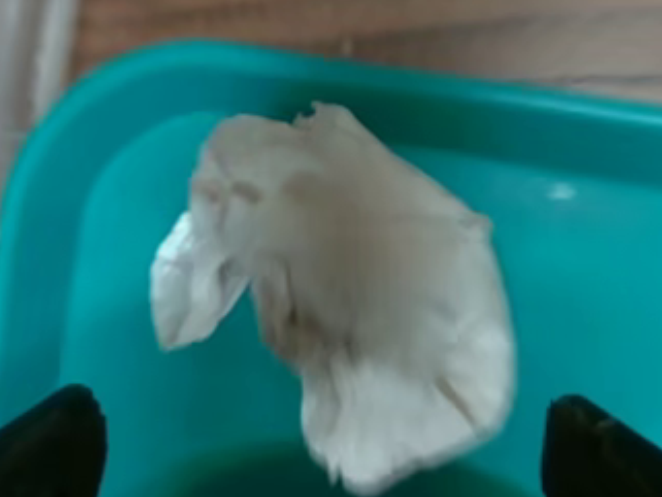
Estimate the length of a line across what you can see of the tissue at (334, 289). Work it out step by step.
True size ~ 6.9 cm
Opposite edges: (192, 180), (502, 419)
Size in the image = sqrt((502 - 192)**2 + (419 - 180)**2) = 391 px
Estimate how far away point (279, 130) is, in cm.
11.4
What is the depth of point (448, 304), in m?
0.109
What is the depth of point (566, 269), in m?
0.150
